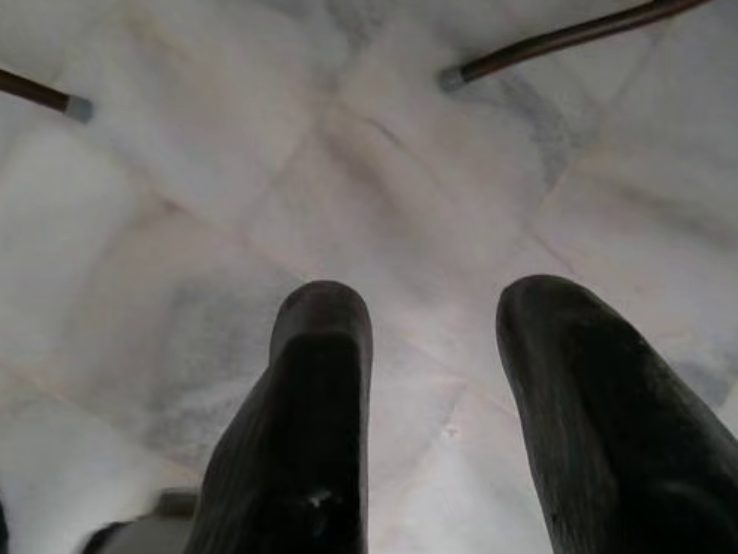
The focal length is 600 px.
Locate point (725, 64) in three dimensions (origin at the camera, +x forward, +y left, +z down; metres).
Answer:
(0.841, -0.485, -0.288)

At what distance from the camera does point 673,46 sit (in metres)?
0.816

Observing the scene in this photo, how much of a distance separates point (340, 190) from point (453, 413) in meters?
0.292

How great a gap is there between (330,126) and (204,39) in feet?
0.597

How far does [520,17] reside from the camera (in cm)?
76.9

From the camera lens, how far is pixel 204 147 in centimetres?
69.7

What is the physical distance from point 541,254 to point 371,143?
244 mm

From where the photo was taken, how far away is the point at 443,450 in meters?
0.686

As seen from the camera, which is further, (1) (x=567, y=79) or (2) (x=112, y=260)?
(1) (x=567, y=79)

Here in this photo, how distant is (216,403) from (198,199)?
0.233 meters

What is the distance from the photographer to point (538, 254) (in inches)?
28.78

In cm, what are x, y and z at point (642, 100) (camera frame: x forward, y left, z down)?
(78.7, -35.0, -22.5)

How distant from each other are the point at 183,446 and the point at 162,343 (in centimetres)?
11.6

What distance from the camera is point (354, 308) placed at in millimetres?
97

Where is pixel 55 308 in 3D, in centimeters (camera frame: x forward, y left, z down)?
(65.1, 34.8, 3.5)

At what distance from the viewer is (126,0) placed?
708mm

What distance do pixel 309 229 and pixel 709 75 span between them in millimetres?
582

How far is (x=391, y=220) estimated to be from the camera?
2.344 ft

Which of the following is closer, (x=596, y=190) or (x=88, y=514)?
(x=88, y=514)

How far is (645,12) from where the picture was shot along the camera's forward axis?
63.4cm
